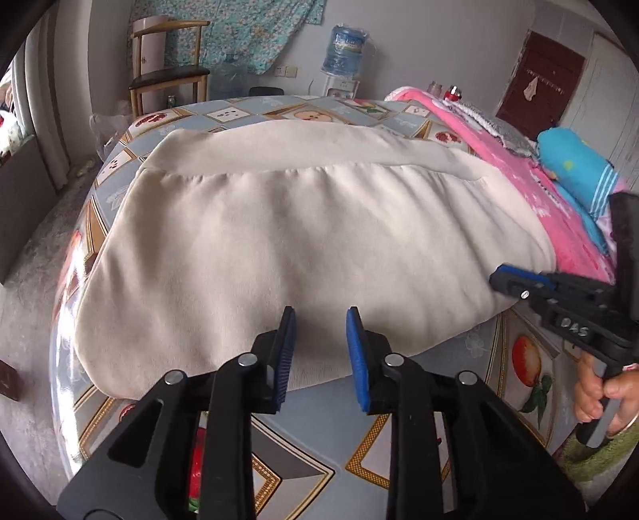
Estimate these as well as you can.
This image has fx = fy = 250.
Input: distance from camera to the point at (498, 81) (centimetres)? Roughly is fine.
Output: It's roughly 174 cm from the lens.
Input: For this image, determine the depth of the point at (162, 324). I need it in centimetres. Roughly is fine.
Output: 10 cm.
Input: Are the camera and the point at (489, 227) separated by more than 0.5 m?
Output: No
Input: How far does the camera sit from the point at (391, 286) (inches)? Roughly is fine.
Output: It's roughly 6 in from the lens.
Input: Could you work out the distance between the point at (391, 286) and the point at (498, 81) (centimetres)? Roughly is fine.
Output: I'd say 328 cm.
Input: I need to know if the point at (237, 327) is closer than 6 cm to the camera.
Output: No
